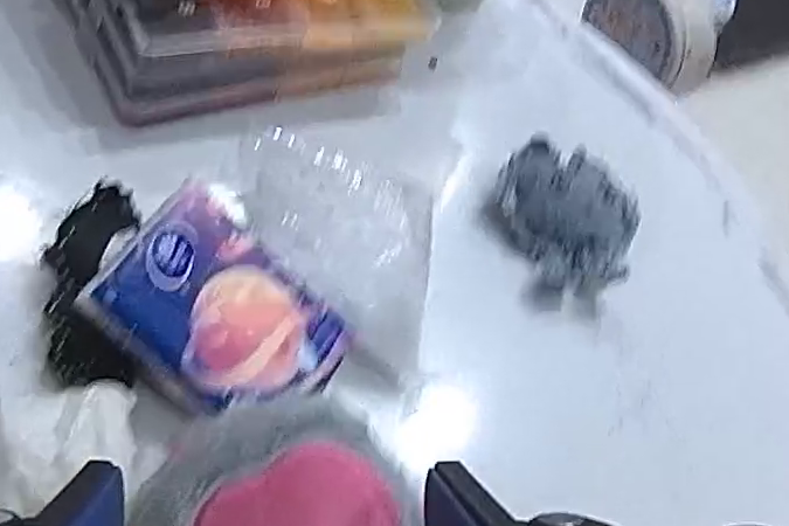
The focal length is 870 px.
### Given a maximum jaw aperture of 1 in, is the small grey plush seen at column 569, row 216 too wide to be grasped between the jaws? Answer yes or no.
yes

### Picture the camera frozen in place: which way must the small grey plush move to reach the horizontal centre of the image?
left

